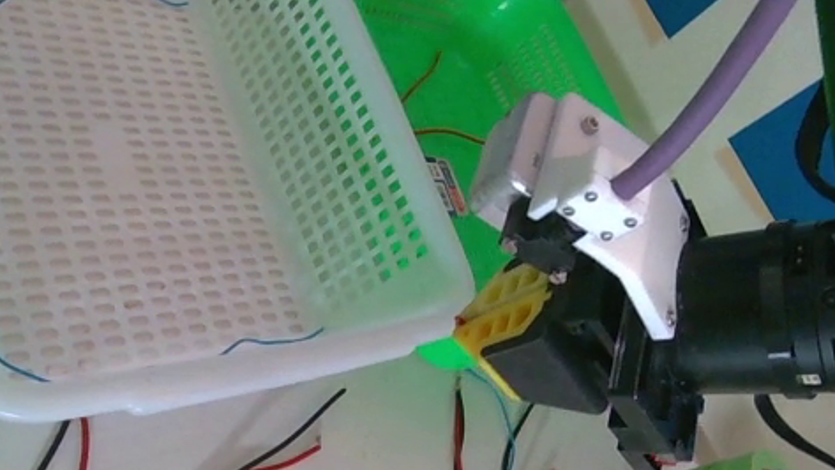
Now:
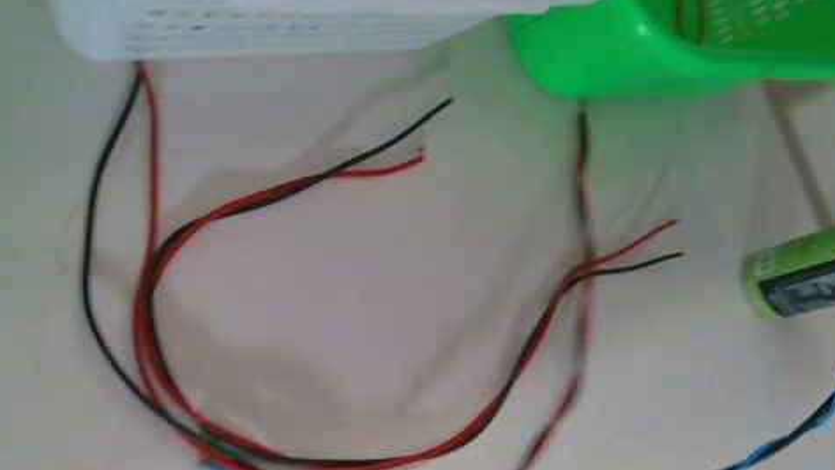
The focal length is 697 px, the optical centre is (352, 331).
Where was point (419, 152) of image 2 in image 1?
[316, 441]
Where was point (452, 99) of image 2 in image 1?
[345, 389]
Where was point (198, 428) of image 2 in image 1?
out of view
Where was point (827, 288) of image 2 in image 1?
out of view
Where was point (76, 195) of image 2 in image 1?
out of view
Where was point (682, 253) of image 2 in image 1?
out of view
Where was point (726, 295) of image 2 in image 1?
out of view
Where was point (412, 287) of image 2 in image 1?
out of view
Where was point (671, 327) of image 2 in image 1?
out of view
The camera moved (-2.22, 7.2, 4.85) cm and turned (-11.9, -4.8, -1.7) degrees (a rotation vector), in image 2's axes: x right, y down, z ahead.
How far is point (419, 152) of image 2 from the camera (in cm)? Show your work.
Match in image 1: (316, 441)
Lens distortion: small
Without the rotation = (316, 441) rotated by (11.9, 4.8, 1.7) degrees = (374, 295)
Disparity in y = 295 - 152 = 143 px
Pixels from centre = 295 - 331 = -36 px
Depth = (focal length · move down - pixels from centre · move ahead) / disparity = (697 · 7.2 - (-36) · 4.85) / 143 = (5018.4 - (-174.6)) / 143 = 5193 / 143 = 36.3 cm
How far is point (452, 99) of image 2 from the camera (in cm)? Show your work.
Match in image 1: (345, 389)
Lens distortion: small
Without the rotation = (345, 389) rotated by (11.9, 4.8, 1.7) degrees = (404, 244)
Disparity in y = 244 - 99 = 145 px
Pixels from centre = 244 - 331 = -87 px
Depth = (focal length · move down - pixels from centre · move ahead) / disparity = (697 · 7.2 - (-87) · 4.85) / 145 = (5018.4 - (-421.95)) / 145 = 5440.35 / 145 = 37.5 cm
